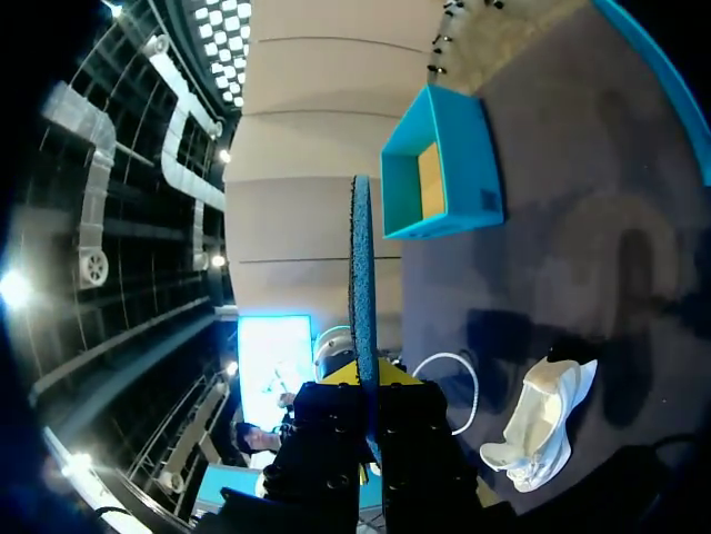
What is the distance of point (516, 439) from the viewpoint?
239 mm

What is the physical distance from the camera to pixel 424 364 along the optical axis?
0.78m

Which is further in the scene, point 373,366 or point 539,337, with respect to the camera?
point 539,337

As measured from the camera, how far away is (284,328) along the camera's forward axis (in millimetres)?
1810

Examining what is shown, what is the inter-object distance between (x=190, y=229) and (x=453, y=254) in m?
5.62

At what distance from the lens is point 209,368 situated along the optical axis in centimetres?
451.3

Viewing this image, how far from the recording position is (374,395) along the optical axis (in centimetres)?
8.3

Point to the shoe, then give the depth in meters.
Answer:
[544,427], 0.239 meters

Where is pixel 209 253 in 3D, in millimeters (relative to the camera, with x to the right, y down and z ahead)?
(-4096, -528, 4892)

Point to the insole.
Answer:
(361,256)

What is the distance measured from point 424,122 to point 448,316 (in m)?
0.53

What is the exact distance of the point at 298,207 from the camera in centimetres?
171.1

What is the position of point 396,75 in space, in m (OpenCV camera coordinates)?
(0.232, -1.859, 1.596)

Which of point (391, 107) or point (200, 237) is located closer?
point (391, 107)

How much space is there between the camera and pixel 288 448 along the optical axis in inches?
2.25

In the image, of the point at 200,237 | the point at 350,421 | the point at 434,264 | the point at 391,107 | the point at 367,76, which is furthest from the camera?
the point at 200,237

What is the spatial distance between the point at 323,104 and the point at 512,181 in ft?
6.71

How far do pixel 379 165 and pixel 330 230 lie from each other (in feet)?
2.20

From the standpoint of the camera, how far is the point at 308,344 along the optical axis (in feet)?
6.00
